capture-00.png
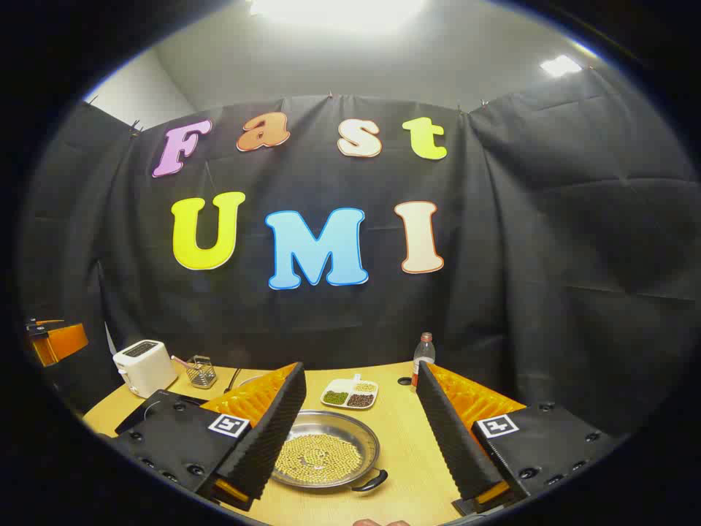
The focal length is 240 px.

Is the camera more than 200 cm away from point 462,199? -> no
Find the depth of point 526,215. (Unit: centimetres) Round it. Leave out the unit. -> 69
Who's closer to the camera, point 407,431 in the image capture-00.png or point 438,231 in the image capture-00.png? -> point 407,431 in the image capture-00.png
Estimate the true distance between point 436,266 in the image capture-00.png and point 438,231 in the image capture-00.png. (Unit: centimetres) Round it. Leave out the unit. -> 16
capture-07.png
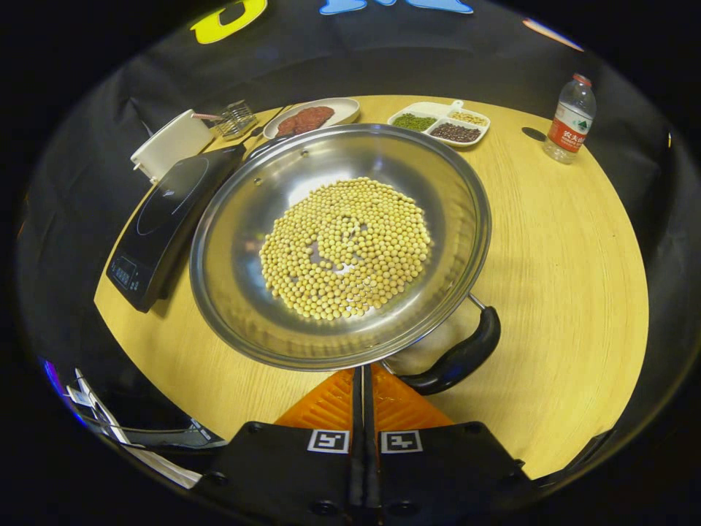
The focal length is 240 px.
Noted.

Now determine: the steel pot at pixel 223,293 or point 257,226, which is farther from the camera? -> point 257,226
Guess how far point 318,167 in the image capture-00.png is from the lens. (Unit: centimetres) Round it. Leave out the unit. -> 84
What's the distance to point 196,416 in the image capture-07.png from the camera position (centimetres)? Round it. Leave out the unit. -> 18
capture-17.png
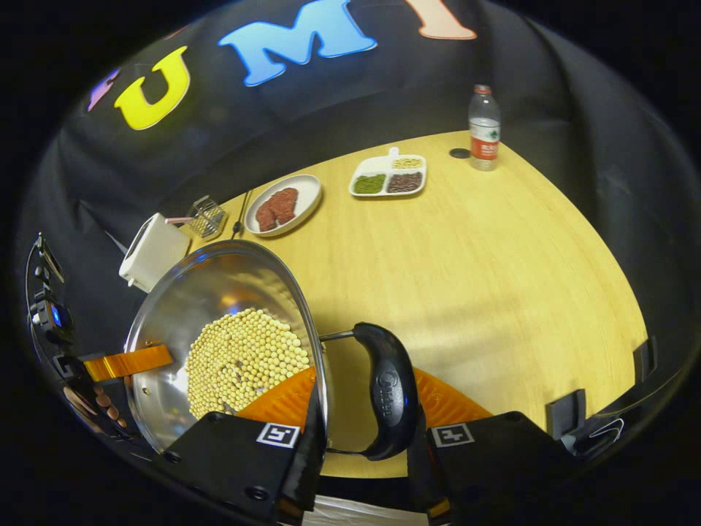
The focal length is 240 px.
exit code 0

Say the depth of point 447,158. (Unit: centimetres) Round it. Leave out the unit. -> 47
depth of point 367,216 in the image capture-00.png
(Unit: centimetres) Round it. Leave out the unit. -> 85
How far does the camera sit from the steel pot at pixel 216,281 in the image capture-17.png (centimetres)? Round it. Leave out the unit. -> 22
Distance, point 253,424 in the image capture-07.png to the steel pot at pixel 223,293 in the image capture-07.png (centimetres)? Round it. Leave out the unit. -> 15
